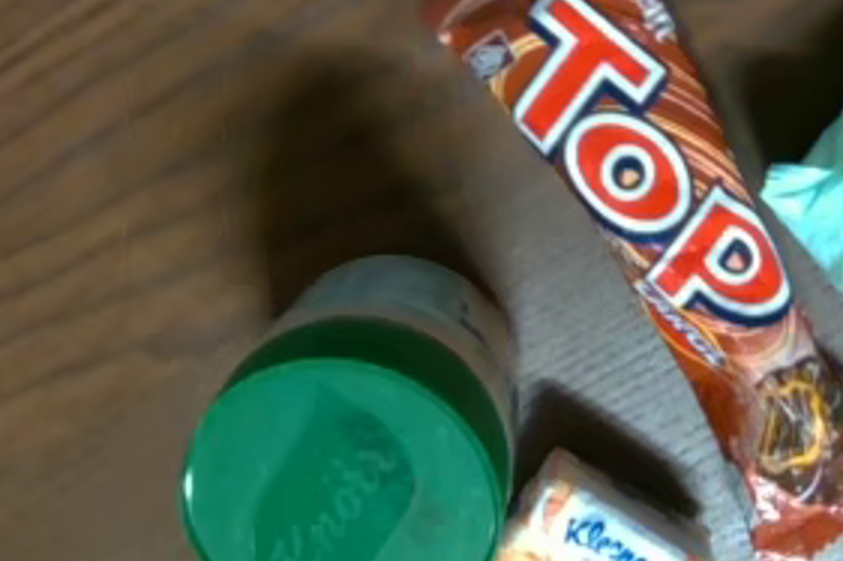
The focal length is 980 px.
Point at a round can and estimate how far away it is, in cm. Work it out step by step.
Location: (349, 454)
Endpoints: (229, 381), (502, 518)
Size in pixels = √((502 - 229)² + (518 - 381)²) = 305 px
Real size ≈ 5.9 cm
Depth = focal length × real size / size in pixels = 980 × 5.9 / 305 = 19.0 cm
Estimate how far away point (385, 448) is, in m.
0.188
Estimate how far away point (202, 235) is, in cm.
26.2
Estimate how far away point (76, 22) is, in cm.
24.4
